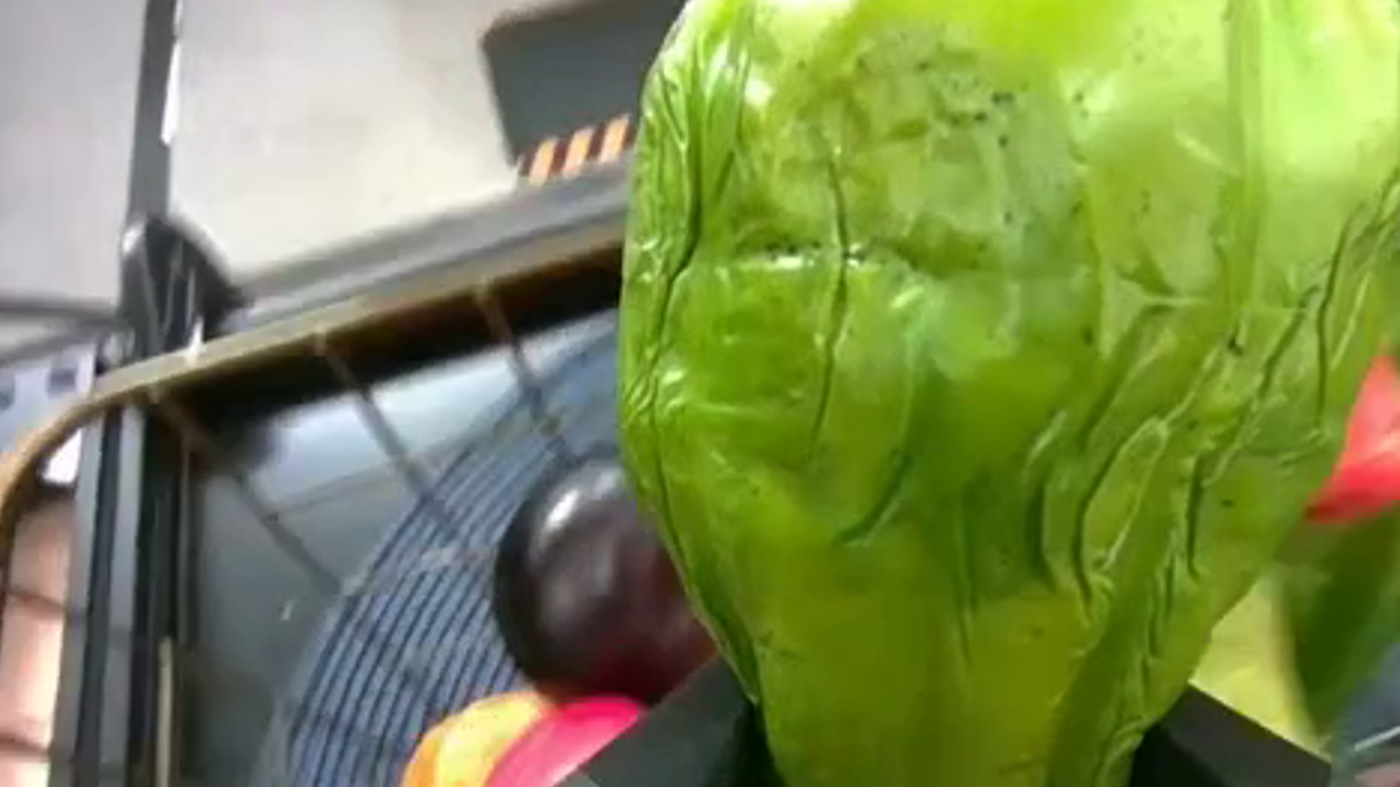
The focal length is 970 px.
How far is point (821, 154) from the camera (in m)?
0.068
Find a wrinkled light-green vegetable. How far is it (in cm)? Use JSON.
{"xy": [1012, 210], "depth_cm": 6.5}
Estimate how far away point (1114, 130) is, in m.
0.064
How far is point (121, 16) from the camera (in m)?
2.004
